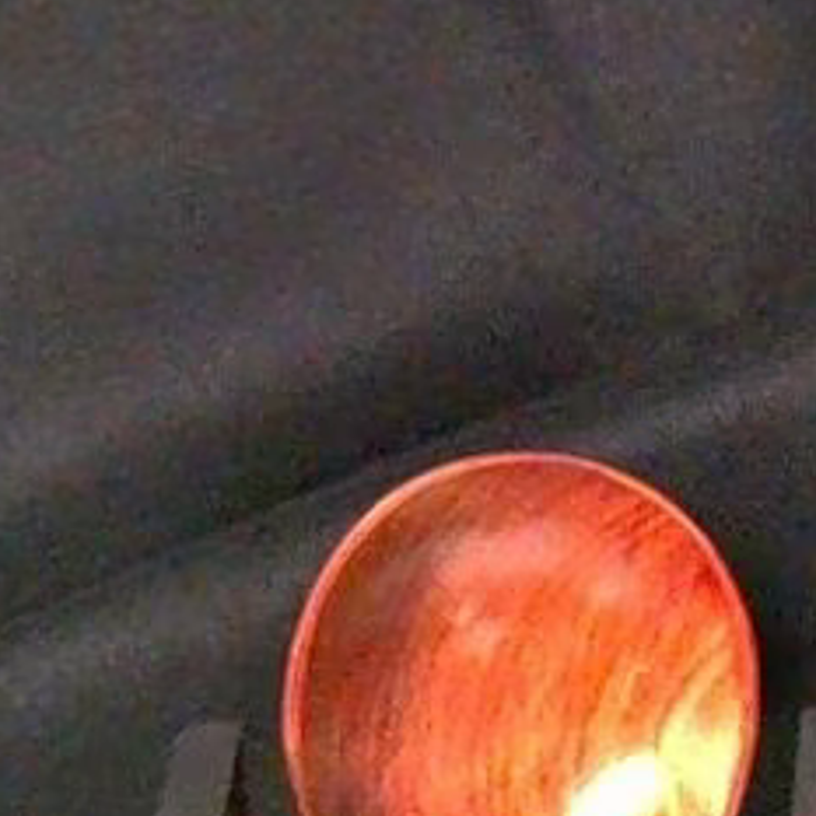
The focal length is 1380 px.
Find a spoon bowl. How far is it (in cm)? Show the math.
Pixel: (520, 730)
Edge pixels: (289, 781), (760, 714)
Apparent size = √((760 - 289)² + (781 - 714)²) = 476 px
True size ≈ 6.3 cm
Depth = focal length · true size / apparent size = 1380 · 6.3 / 476 = 18.3 cm
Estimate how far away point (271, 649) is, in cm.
20.8
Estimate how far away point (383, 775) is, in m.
0.18
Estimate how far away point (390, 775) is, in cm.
18.5
